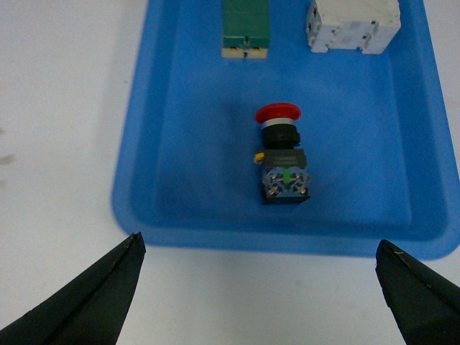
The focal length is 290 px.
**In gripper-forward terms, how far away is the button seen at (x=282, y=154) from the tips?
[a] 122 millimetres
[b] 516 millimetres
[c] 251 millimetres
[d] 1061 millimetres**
a

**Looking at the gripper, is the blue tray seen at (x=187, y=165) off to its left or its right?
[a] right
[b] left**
b

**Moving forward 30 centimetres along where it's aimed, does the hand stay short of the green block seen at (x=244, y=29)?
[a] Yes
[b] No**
b

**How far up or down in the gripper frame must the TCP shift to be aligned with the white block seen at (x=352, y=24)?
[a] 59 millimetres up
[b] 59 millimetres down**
a

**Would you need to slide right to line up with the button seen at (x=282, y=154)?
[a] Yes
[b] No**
a

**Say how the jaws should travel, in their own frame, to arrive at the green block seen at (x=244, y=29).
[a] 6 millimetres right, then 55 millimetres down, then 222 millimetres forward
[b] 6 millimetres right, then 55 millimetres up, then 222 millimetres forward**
b

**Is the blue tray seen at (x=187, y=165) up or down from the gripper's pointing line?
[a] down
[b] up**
a

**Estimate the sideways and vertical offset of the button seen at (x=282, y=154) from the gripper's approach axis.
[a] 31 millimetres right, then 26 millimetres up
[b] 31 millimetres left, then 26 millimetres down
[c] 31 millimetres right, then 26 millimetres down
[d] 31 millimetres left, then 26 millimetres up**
c

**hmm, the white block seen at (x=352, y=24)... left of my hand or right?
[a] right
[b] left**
a

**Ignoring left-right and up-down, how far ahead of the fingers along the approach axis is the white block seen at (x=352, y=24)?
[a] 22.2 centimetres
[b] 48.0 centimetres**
a

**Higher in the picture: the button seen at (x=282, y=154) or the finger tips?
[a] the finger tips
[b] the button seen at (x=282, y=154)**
b

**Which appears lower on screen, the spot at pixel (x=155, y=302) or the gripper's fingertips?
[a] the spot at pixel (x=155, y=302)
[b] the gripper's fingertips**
a

